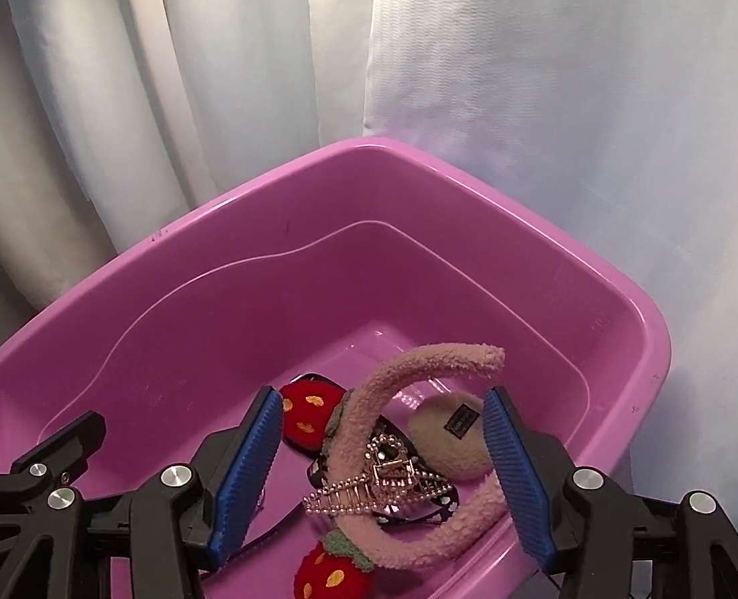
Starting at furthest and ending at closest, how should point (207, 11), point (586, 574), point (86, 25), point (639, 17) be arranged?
point (207, 11), point (86, 25), point (639, 17), point (586, 574)

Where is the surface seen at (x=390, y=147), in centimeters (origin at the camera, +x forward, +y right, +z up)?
(26.8, 1.4, 10.4)

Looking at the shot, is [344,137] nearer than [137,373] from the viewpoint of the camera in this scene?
No

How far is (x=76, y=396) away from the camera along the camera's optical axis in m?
0.230

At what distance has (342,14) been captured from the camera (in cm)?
27.1

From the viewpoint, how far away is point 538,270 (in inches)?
8.59

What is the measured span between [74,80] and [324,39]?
0.220 metres

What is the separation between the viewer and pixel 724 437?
13.3 cm

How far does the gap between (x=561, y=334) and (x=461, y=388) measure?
13.5 cm

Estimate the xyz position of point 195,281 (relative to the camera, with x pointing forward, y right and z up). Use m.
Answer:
(0.258, -0.115, 0.012)

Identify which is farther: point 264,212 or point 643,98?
point 264,212

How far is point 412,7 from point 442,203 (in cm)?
12.4

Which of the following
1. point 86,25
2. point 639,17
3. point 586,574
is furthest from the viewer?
point 86,25

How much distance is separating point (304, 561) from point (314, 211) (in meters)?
0.250

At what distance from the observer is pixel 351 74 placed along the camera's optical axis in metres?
0.319

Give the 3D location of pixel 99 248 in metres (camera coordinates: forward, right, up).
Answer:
(0.439, -0.340, 0.064)

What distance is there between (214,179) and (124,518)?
419 millimetres

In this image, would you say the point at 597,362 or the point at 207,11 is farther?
the point at 207,11

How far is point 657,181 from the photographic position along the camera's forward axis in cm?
18.6

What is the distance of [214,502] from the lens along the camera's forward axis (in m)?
0.072

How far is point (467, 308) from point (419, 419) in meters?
0.093

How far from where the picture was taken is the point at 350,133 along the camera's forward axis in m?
0.359

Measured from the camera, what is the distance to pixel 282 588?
0.823 ft
